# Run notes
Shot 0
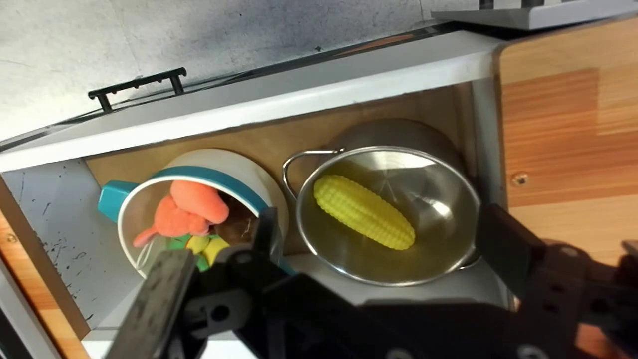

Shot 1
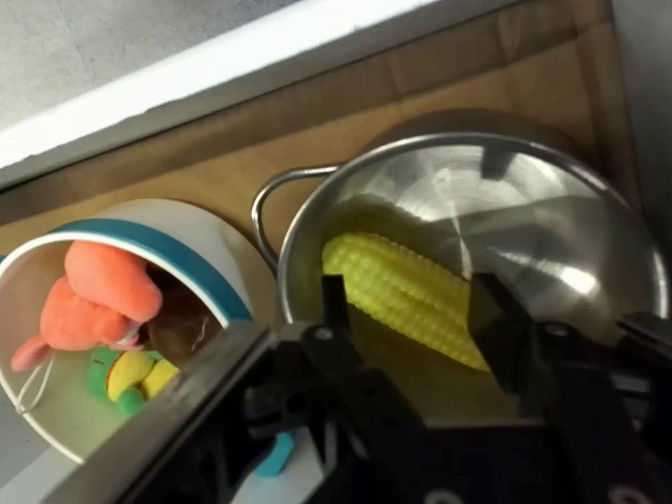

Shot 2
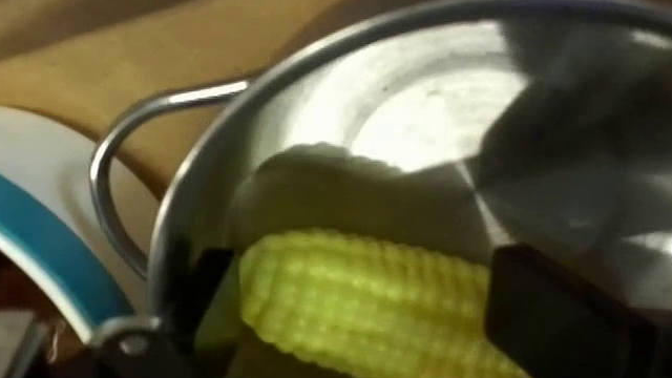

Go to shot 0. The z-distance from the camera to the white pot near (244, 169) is twenty-eight centimetres.
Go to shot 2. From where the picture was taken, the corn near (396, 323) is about sixteen centimetres away.
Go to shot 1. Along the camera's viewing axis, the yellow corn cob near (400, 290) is twenty centimetres out.
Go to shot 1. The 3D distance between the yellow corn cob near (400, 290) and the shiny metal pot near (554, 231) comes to six centimetres.
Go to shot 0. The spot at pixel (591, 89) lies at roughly fifteen centimetres from the camera.
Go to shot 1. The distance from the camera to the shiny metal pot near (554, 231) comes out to eighteen centimetres.
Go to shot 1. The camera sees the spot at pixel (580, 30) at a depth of seventeen centimetres.
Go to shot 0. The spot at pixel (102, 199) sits twenty-eight centimetres from the camera.
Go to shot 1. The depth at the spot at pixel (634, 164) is eighteen centimetres.
